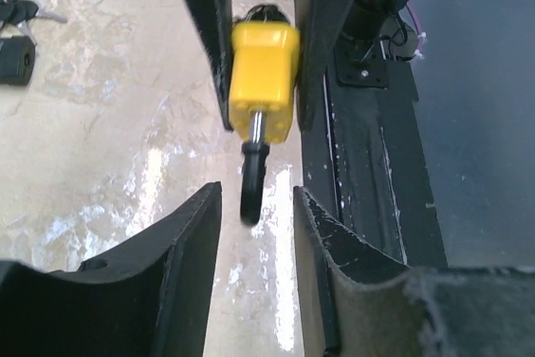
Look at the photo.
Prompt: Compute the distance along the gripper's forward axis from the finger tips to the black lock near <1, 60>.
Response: It's 9.2 inches.

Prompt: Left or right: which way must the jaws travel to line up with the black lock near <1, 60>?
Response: It's left for the black lock near <1, 60>.

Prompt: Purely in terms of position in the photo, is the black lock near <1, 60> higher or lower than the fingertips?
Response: The black lock near <1, 60> is higher in the photo.

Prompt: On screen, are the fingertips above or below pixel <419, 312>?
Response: In the image, the fingertips are above pixel <419, 312>.

